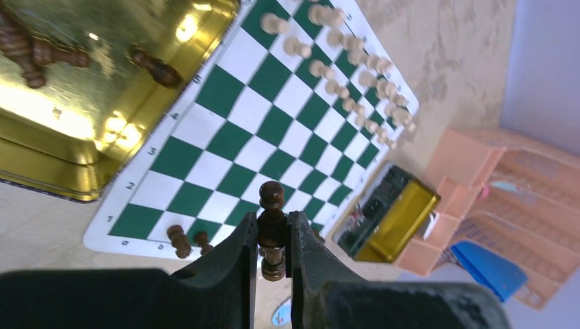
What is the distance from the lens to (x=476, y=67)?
20.07 inches

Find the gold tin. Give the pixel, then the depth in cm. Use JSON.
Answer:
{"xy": [41, 175], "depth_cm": 18.2}

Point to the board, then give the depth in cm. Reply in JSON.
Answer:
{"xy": [273, 126], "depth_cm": 31.6}

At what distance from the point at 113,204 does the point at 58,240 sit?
51 millimetres

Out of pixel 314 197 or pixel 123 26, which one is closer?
pixel 123 26

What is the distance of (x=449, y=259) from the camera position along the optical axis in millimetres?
725

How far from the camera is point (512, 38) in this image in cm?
53.7

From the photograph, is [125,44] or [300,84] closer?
[125,44]

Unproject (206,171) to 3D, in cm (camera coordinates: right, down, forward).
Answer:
(-8.9, 0.4, 29.6)

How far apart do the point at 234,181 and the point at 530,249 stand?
0.769 m

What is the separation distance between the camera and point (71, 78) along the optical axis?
0.644 ft

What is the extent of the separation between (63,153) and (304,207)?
0.938 feet

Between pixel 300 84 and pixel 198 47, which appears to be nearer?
pixel 198 47

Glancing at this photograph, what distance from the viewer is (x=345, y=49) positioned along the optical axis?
12.54 inches

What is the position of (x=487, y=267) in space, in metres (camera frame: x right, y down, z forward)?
(0.453, 0.235, 0.684)

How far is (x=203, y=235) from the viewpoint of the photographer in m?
0.332

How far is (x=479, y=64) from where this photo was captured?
507 mm

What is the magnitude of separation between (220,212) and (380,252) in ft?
1.296

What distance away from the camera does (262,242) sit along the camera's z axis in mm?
132
